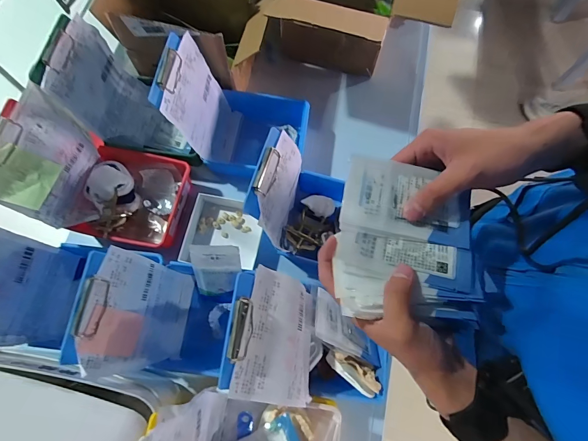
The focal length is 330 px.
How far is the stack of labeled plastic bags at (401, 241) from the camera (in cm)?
31.1
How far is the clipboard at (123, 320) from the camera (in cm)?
44.6
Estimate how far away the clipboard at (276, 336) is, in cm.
40.4
